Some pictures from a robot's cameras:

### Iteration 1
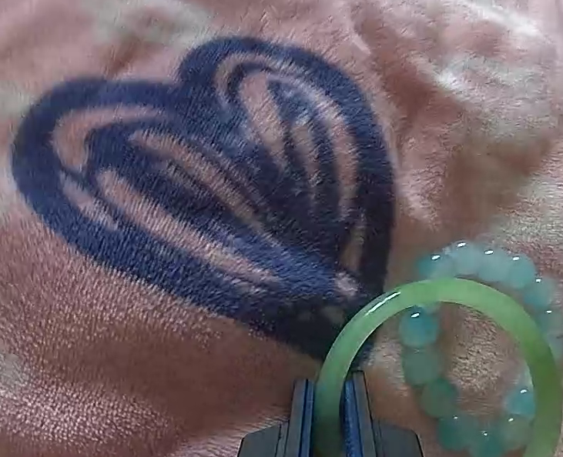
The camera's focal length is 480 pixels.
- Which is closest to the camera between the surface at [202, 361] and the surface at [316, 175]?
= surface at [202, 361]
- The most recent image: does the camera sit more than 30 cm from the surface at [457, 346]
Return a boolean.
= False
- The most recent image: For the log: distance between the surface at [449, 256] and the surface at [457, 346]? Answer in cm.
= 3.0

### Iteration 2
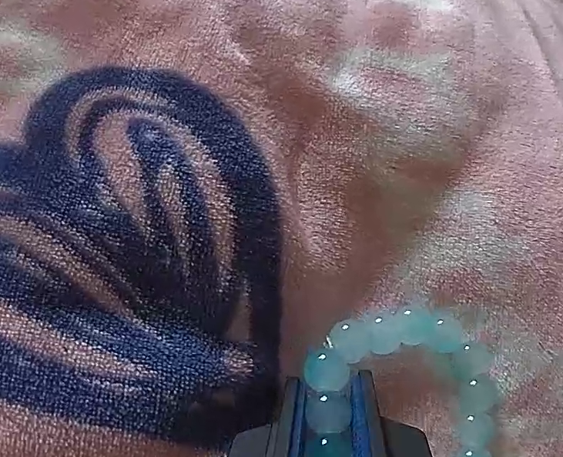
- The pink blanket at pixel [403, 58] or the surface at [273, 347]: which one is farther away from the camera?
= pink blanket at pixel [403, 58]
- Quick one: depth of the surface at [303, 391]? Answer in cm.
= 11.2
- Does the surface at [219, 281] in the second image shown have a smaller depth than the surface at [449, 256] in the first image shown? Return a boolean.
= True
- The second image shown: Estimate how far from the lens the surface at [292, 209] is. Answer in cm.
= 13.7
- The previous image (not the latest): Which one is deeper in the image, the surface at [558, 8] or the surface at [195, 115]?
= surface at [558, 8]
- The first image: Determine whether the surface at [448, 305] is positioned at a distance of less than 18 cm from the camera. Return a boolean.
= True
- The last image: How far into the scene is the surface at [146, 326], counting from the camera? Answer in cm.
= 11.1
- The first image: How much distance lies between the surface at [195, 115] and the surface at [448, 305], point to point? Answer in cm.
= 10.0
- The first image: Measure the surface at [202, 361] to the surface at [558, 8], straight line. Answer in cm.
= 32.8
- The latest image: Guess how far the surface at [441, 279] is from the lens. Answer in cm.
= 14.1
